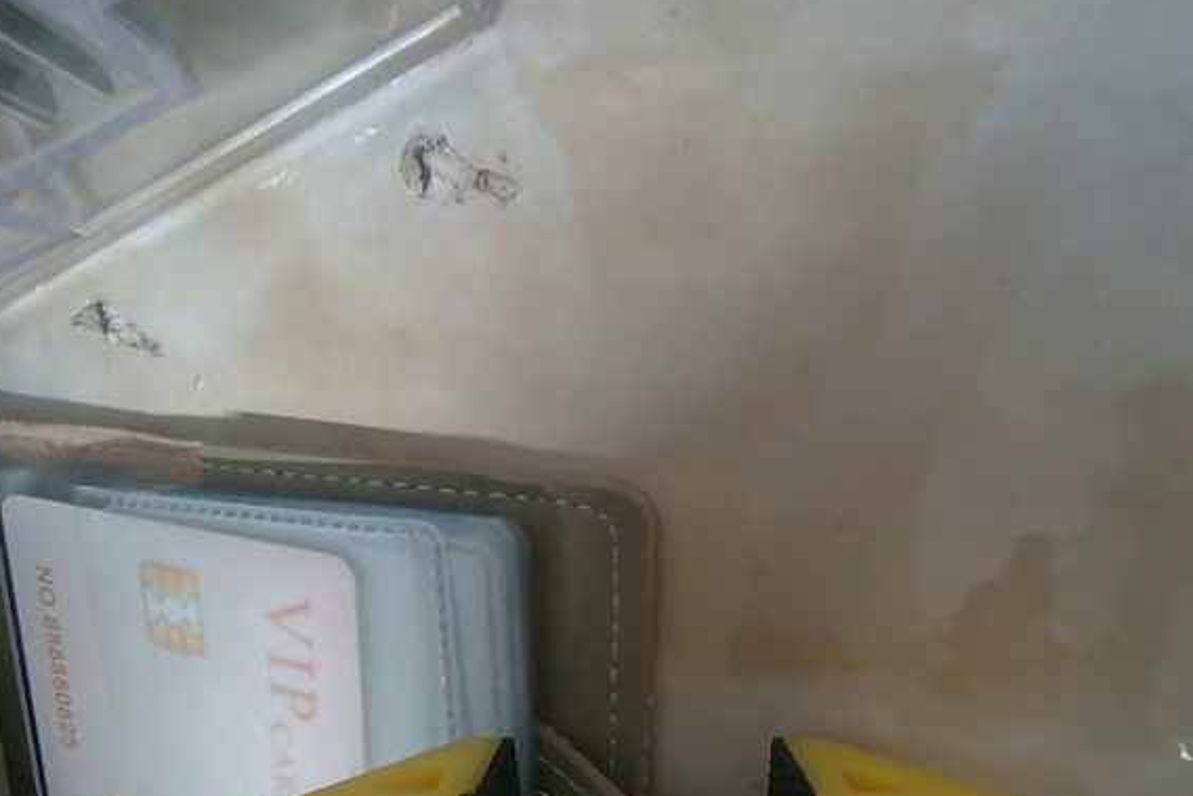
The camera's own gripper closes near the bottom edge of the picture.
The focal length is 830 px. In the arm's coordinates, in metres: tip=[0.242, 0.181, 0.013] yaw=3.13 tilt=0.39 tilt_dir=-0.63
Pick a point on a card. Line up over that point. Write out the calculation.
Card: pixel (194, 656)
Spot straight below the gripper: (659, 755)
Gap right in the image ≈ -0.057 m
Gap up in the image ≈ 0.009 m
Image right, in the arm's axes = (cos(yaw), sin(yaw)) = (cos(3.13), sin(3.13)) = (-1.000, 0.012)
Image up, in the arm's axes = (-sin(yaw), cos(yaw)) = (-0.012, -1.000)
Move = gap right · image right + gap up · image up = -0.057 · (-1.000, 0.012) + 0.009 · (-0.012, -1.000) = (0.057, -0.010) m
Goal = tip + move = (0.242, 0.181) + (0.057, -0.010) = (0.299, 0.171) m
Length of the move = √(0.057² + (-0.010)²) = 0.058 m
Lined up before moving (within 0.02 m)? 0.058 ≥ 0.02, so no
